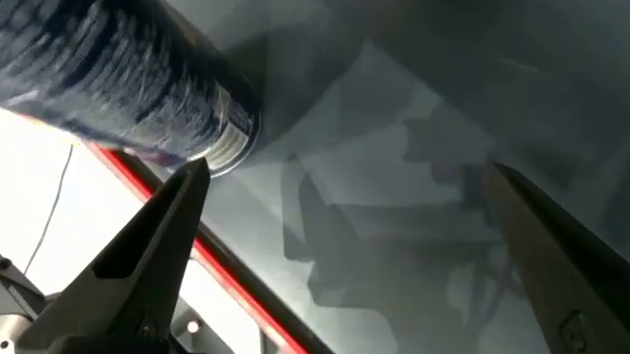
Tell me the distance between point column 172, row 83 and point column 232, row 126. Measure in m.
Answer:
0.057
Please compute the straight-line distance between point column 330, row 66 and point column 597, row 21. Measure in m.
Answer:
0.162
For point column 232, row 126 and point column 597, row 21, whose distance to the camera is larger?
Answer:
point column 597, row 21
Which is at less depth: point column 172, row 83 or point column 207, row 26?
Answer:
point column 172, row 83
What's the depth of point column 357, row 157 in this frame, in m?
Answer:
0.209
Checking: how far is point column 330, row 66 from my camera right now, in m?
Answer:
0.220
